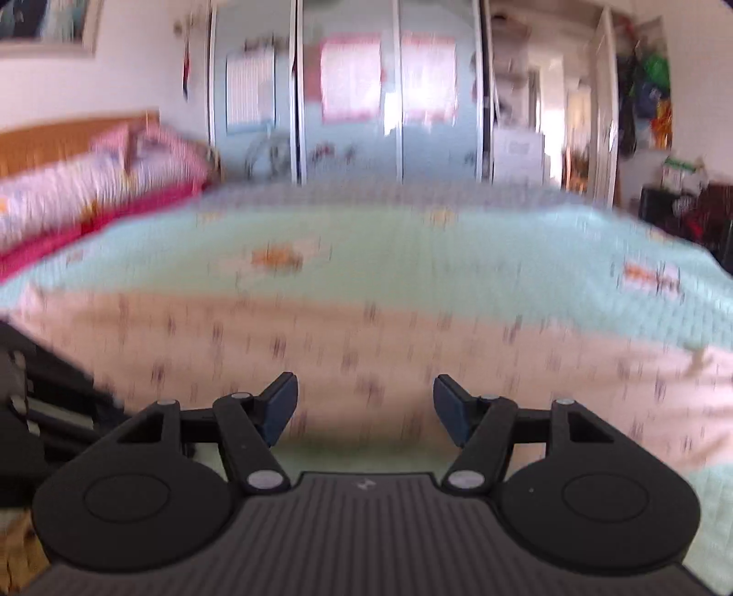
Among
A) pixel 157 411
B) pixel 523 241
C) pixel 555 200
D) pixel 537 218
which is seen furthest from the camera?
pixel 555 200

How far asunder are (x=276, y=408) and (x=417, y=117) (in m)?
2.285

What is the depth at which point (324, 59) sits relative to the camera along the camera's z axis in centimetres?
187.7

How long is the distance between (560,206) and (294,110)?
74.44 inches

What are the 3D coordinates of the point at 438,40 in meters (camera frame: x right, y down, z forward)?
(0.465, -1.710, 1.743)

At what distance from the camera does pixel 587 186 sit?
2535 millimetres

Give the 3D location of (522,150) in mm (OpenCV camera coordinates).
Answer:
(1024, -984, 1945)

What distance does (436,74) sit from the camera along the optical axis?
185.8cm

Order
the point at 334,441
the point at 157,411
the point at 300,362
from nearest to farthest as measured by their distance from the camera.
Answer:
the point at 157,411 → the point at 334,441 → the point at 300,362

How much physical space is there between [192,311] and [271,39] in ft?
8.046

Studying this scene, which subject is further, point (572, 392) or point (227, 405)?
point (572, 392)

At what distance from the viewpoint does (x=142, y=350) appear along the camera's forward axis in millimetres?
233

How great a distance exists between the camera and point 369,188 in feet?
3.738

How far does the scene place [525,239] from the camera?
0.527 meters

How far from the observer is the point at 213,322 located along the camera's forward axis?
0.910ft

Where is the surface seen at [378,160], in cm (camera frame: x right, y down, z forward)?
(6.9, -92.5, 214.7)

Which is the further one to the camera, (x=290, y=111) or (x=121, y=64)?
(x=290, y=111)

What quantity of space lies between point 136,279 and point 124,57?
5.907 ft

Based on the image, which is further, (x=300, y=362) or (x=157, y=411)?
(x=300, y=362)

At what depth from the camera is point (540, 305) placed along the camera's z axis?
0.308 metres

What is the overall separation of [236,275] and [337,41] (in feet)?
7.231

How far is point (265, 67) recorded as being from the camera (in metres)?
1.925

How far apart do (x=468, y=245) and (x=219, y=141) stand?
2380 mm
